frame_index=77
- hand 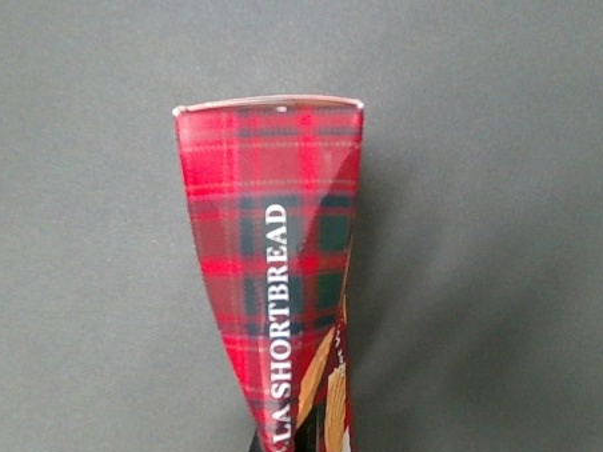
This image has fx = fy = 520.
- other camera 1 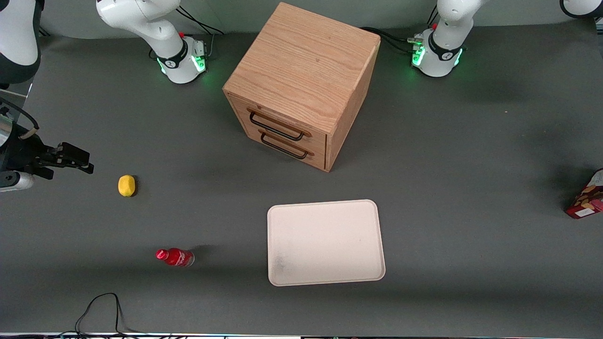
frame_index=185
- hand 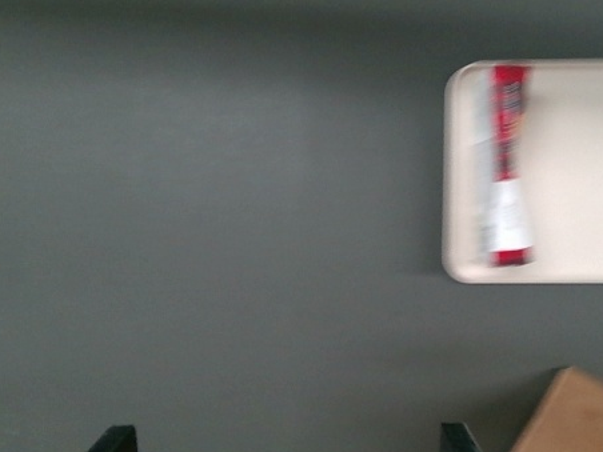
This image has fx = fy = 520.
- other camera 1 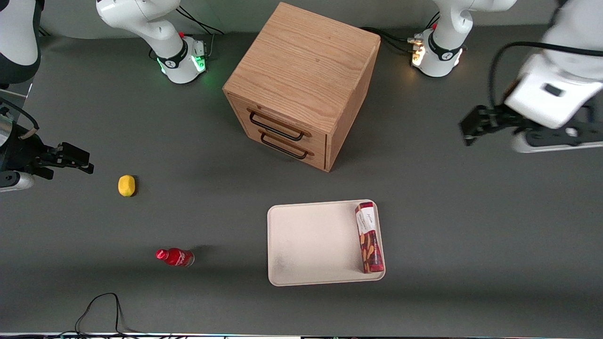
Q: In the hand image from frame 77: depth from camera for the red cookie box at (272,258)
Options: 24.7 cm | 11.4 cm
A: 11.4 cm
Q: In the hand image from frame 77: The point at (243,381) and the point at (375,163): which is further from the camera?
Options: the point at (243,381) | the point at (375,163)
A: the point at (375,163)
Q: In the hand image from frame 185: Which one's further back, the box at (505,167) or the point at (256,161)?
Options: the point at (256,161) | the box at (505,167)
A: the point at (256,161)
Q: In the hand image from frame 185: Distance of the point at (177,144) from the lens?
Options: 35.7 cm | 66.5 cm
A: 66.5 cm
